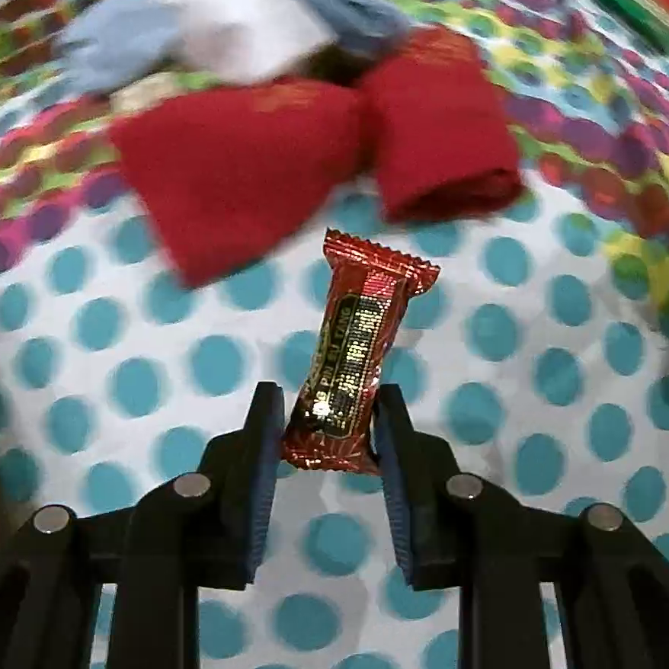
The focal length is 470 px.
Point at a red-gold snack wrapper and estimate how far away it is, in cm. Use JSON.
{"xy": [374, 283], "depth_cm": 12.6}
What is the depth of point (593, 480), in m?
0.148
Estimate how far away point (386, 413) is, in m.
0.105
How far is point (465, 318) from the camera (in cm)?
17.9
